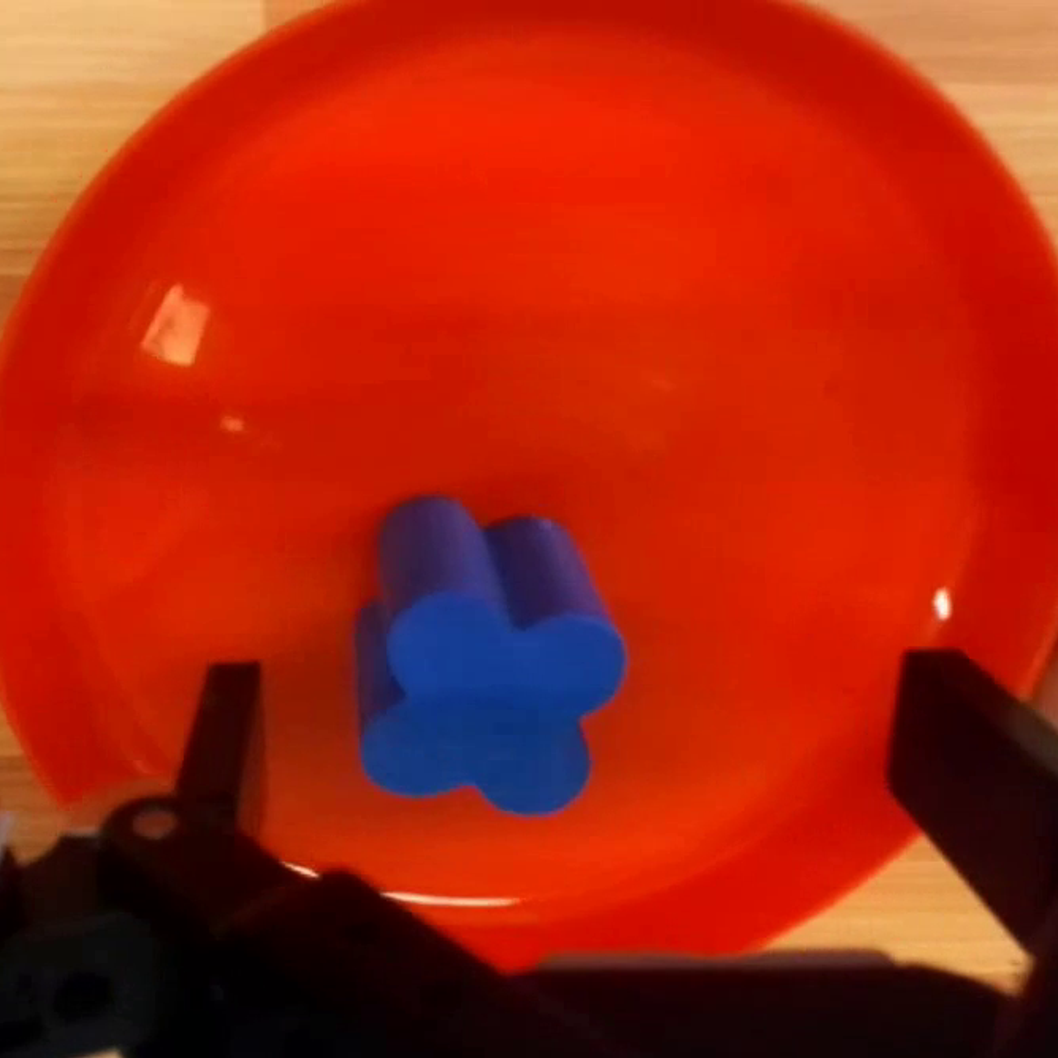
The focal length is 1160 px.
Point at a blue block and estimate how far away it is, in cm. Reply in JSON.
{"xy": [490, 656], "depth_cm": 19.5}
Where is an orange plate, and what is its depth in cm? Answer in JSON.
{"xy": [575, 319], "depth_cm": 21.0}
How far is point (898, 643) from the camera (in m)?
0.237
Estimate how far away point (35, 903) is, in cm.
11.1
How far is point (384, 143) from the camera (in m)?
0.195
